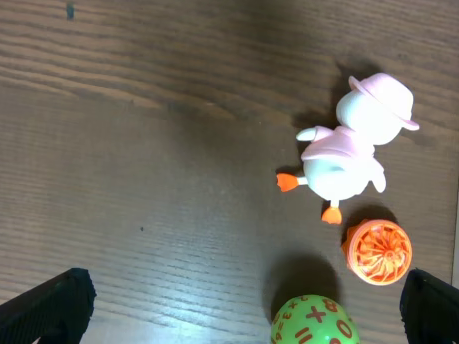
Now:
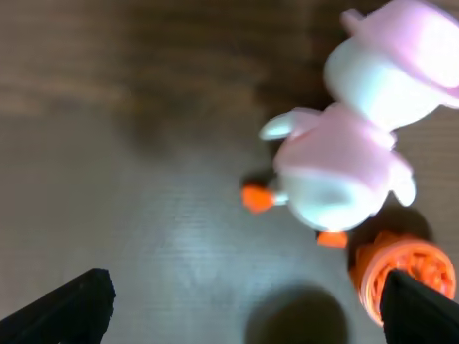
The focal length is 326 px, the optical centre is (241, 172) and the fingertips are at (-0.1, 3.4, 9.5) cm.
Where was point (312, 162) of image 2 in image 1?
[326, 151]
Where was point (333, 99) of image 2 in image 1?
[340, 124]
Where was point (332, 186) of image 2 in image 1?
[337, 164]
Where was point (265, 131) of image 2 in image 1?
[297, 135]
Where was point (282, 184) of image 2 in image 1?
[305, 168]
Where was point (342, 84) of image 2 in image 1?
[347, 113]
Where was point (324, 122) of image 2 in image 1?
[334, 133]
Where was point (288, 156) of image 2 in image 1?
[311, 150]
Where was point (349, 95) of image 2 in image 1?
[350, 120]
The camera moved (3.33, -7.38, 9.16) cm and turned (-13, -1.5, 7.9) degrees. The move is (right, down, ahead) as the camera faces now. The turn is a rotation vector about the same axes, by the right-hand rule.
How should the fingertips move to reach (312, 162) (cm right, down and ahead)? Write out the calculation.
Match in image 1: (326, 151)
Lens distortion: small
With the camera's turn undone = (326, 151) rotated by (13, 1.5, -7.9) degrees = (330, 61)
Parallax in y = 61 - 162 = -101 px
Pixels from centre = 61 - 172 = -111 px
Depth = (focal length * move down - pixels from centre * move ahead) / parallax = (326 * (-7.38) - (-111) * 9.16) / (-101) = (-2405.88 - (-1016.76)) / (-101) = -1389.12 / (-101) = 13.8 cm
Right of the camera = (x - centre x) * depth / focal length = (312 - 241) * 13.8 / 326 = 3.0 cm
Down from the camera = (y - centre y) * depth / focal length = (162 - 172) * 13.8 / 326 = -0.4 cm
Offset = (right, down, depth) - fingertips = (3.0, -0.4, 13.8) - (-0.1, 3.4, 9.5) = (3.1, -3.8, 4.3) cm
Between the fingers? no
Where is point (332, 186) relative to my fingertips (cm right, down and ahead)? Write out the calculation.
Match in image 1: (337, 164)
Lens distortion: small
With the camera's turn undone = (337, 164) rotated by (13, 1.5, -7.9) degrees = (343, 74)
Parallax in y = 74 - 186 = -112 px
Pixels from centre = 74 - 172 = -98 px
Depth = (focal length * move down - pixels from centre * move ahead) / parallax = (326 * (-7.38) - (-98) * 9.16) / (-112) = (-2405.88 - (-897.68)) / (-112) = -1508.2 / (-112) = 13.5 cm
Right of the camera = (x - centre x) * depth / focal length = (332 - 241) * 13.5 / 326 = 3.8 cm
Down from the camera = (y - centre y) * depth / focal length = (186 - 172) * 13.5 / 326 = 0.6 cm
Offset = (right, down, depth) - fingertips = (3.8, 0.6, 13.5) - (-0.1, 3.4, 9.5) = (3.9, -2.8, 4.0) cm
Between the fingers? no
